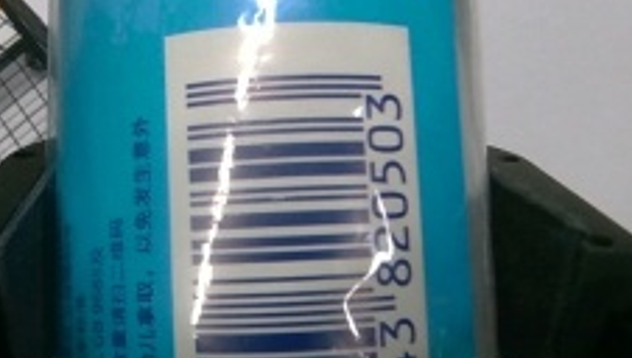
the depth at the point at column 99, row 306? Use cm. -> I'd say 7.2 cm.
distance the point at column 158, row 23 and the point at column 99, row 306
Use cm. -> They're about 3.5 cm apart.
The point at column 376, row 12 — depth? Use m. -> I'd say 0.074 m.
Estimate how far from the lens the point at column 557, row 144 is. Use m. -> I'd say 0.314 m.
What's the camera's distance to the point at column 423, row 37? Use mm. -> Somewhere near 77 mm.
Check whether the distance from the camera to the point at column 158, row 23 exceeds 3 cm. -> Yes
